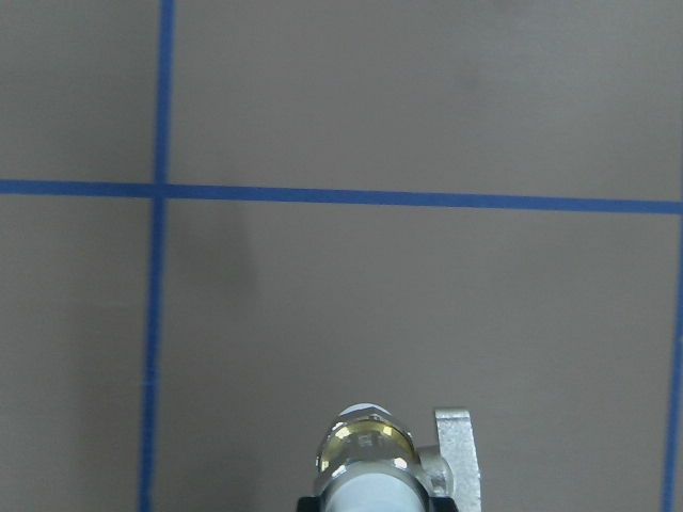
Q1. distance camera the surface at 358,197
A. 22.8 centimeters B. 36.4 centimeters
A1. B

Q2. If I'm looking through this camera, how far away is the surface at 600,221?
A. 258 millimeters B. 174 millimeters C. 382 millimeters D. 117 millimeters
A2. C

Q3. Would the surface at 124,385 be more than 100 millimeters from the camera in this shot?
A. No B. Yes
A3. B

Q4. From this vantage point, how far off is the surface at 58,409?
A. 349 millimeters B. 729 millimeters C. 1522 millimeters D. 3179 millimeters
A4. A

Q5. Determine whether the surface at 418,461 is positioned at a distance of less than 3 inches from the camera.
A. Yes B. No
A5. B

